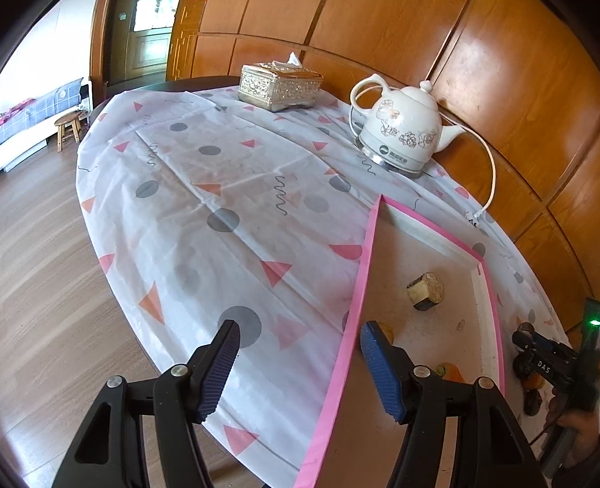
From where the camera stands, is the surface at [286, 193] or the surface at [270, 307] closer? Answer: surface at [270, 307]
If you stretched a string from the surface at [270, 307] straight to the surface at [286, 193], how long would it be? Answer in cm. Just the number. Answer: 14
depth from camera for the surface at [193, 392]
Answer in cm. Just the number. Answer: 6
camera to the surface at [296, 382] longer than camera to the surface at [364, 113]? Return a boolean. Answer: False
